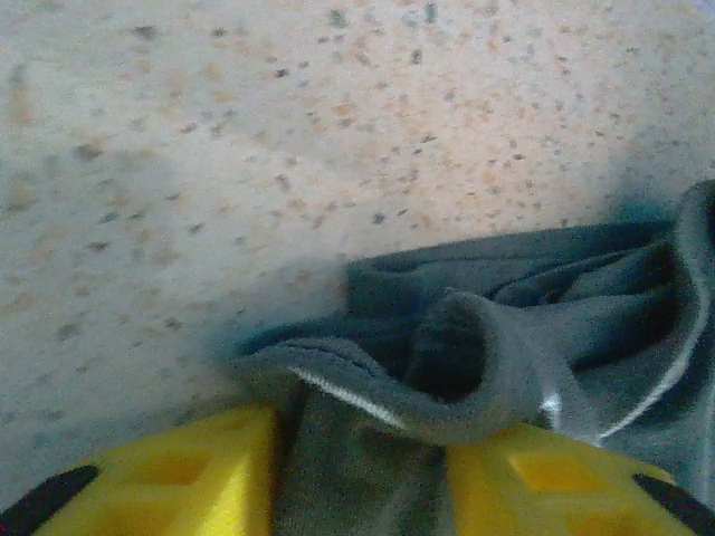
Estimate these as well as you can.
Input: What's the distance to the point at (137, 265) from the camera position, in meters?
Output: The camera is 0.080 meters from the point at (137, 265).
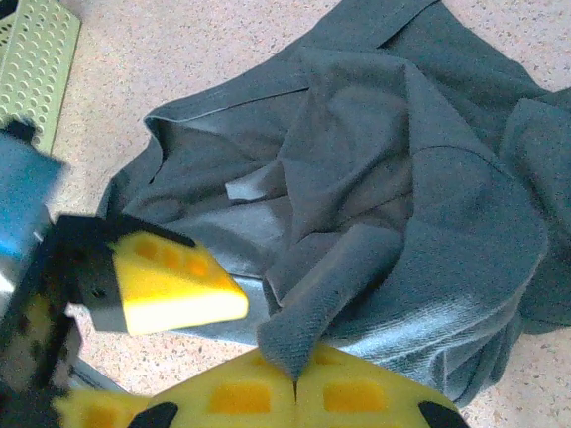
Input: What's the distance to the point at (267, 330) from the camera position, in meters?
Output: The camera is 0.081 meters from the point at (267, 330).
